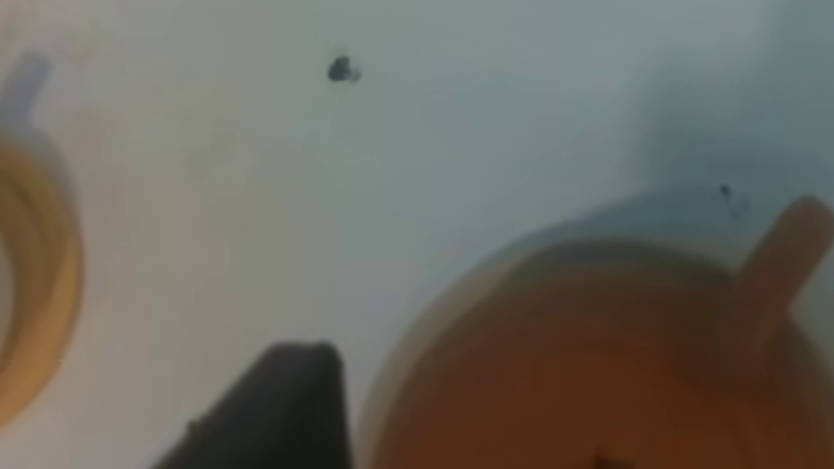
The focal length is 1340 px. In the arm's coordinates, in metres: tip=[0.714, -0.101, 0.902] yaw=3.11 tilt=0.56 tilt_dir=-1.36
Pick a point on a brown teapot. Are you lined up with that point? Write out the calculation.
Brown teapot: at (624, 418)
Going straight down, the gripper lands at: (691, 317)
Offset right in the picture ≈ -0.012 m
Offset up in the picture ≈ -0.017 m
Picture right, in the arm's axes = (cos(yaw), sin(yaw)) = (cos(3.11), sin(3.11)) = (-1.000, 0.032)
Picture up, in the arm's axes = (-sin(yaw), cos(yaw)) = (-0.032, -1.000)
Move = offset right × picture right + offset up × picture up = -0.012 × (-1.000, 0.032) + (-0.017) × (-0.032, -1.000) = (0.013, 0.017) m
New position = tip + move = (0.714, -0.101) + (0.013, 0.017) = (0.727, -0.084) m
Length of the move = √(0.013² + 0.017²) = 0.021 m
Lined up (within 0.02 m)? 0.021 ≥ 0.02, so no
